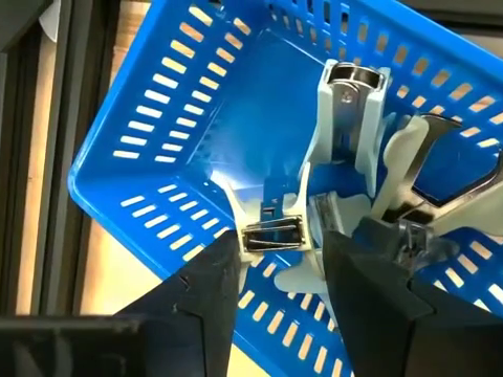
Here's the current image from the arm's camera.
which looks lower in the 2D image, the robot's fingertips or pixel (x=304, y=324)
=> In the 2D image, pixel (x=304, y=324) appears lower than the robot's fingertips.
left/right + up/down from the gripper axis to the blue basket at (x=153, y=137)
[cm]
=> Aligning the claw with the blue basket at (x=153, y=137) in the gripper's own frame takes 5.2 centimeters to the left and 2.7 centimeters up.
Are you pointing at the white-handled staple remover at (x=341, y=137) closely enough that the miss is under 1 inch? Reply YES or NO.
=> NO
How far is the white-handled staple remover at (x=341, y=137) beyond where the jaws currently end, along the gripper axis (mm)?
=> About 25 millimeters, forward only.
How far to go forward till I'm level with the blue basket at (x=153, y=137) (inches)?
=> 2.0 inches in the pointing direction.
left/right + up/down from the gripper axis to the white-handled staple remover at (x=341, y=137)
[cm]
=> It's 2.3 centimeters to the right and 3.2 centimeters up.
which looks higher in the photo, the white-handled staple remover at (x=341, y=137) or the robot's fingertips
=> The white-handled staple remover at (x=341, y=137) is higher in the photo.
